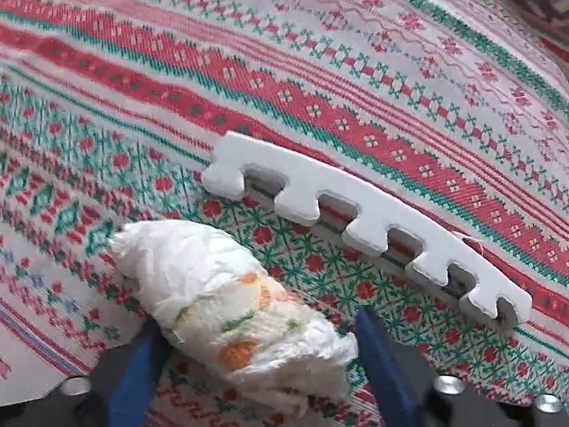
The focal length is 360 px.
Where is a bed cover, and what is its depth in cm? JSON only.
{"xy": [94, 58], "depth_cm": 15.8}
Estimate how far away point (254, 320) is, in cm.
9.4
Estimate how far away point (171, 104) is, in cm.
15.2
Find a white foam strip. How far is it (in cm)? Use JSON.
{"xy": [363, 228], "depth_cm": 12.6}
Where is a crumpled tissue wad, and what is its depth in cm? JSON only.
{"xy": [228, 306], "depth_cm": 9.4}
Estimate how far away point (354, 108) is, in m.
0.16
